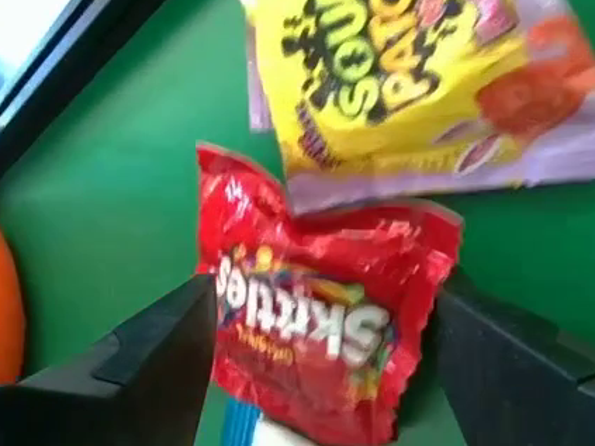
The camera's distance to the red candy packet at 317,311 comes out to 4.4 in.
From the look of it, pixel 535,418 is 2.7 in from the camera.
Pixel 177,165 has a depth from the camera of 6.4 in.
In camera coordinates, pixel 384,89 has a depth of 3.9 in.
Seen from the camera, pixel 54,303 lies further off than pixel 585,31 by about 5.0 in.
